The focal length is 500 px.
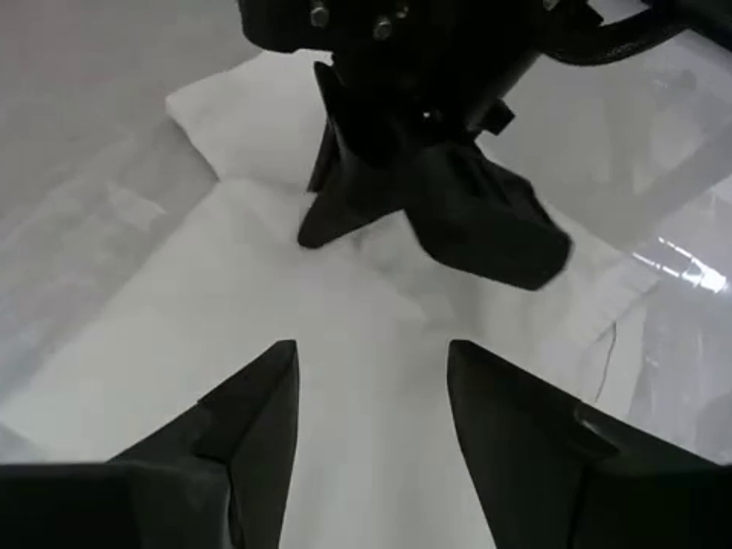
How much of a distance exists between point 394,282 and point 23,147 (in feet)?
0.695

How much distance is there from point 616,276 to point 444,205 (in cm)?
23.9

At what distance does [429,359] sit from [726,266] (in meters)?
0.249

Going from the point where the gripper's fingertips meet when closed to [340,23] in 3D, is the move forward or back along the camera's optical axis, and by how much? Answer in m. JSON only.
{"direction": "forward", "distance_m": 0.035}

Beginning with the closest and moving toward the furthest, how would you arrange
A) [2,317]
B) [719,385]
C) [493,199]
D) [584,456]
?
[584,456]
[493,199]
[2,317]
[719,385]

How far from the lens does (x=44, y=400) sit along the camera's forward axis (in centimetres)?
19.6

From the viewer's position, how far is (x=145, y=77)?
29.1 cm

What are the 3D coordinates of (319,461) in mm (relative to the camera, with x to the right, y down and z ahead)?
(-22, 85, 223)

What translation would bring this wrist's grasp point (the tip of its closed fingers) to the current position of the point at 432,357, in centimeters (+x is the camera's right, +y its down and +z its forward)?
(3.3, 2.4, 15.7)

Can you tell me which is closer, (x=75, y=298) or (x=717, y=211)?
(x=75, y=298)

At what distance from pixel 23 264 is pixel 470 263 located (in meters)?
0.206

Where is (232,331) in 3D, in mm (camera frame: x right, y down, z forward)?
(-66, 28, 238)

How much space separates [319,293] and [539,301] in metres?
0.135

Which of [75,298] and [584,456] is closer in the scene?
[584,456]

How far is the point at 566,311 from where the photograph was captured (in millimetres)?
307

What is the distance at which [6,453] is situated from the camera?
0.602 feet

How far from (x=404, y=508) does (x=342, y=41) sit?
0.195 meters

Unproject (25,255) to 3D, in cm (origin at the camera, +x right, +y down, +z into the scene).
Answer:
(-16.2, -0.9, 22.2)

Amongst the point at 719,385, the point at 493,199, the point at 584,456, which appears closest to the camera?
the point at 584,456

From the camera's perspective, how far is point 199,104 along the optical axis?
0.294m

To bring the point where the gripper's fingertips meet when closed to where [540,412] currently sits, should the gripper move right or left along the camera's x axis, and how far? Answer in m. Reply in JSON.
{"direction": "right", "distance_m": 0.024}

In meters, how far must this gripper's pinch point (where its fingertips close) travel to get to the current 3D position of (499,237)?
0.055

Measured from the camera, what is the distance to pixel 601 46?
0.172m

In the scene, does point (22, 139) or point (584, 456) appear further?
point (22, 139)

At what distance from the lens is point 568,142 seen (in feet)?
1.246

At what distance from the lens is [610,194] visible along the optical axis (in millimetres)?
367

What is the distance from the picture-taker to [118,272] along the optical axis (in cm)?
23.3
